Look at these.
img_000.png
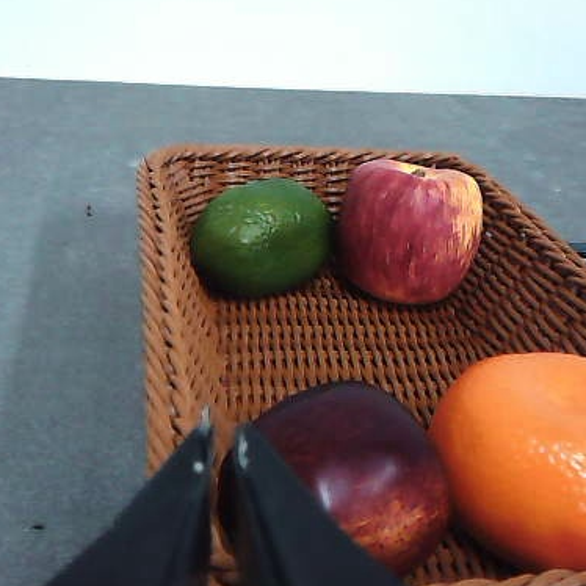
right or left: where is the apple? Right
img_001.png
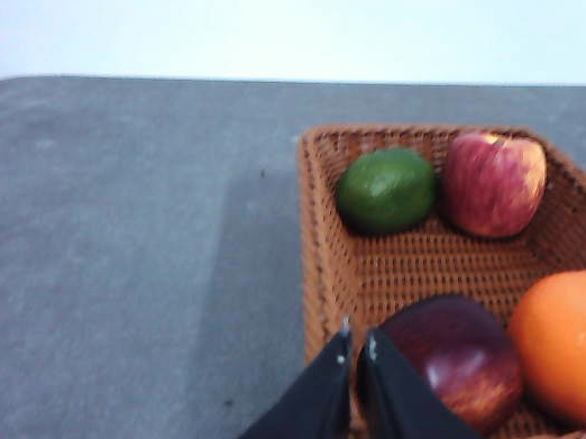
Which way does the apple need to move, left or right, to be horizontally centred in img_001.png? Left
